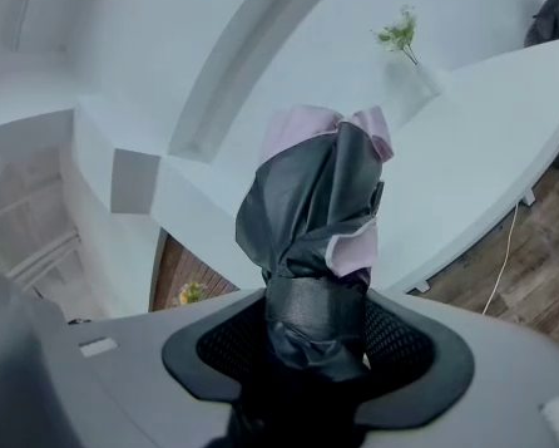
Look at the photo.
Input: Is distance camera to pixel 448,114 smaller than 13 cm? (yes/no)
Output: No.
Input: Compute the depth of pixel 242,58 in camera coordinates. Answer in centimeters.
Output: 61.0 cm.
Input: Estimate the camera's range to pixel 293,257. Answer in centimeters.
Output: 9.5 cm.
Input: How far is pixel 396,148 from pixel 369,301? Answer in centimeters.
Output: 58.4 cm.
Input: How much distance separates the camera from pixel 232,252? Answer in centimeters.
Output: 90.4 cm.
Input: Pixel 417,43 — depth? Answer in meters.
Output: 0.369 m.
